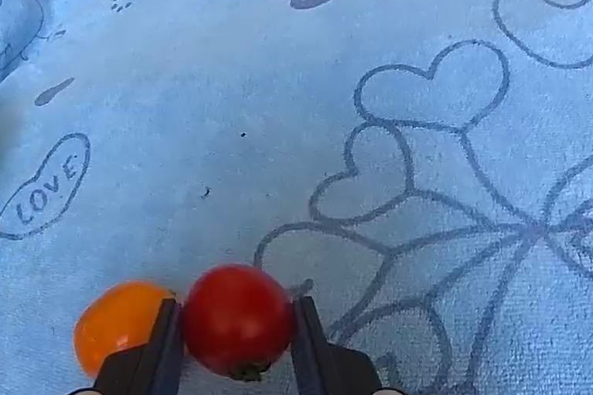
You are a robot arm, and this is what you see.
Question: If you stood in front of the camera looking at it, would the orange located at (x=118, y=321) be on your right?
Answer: yes

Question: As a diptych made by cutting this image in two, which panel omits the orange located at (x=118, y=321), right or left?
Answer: right

